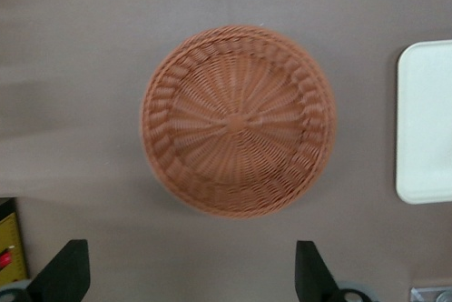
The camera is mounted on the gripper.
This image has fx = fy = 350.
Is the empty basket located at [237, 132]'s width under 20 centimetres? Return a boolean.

false

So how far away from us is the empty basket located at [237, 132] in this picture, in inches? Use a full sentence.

In camera coordinates, the empty basket located at [237, 132] has a depth of 22.5 inches.

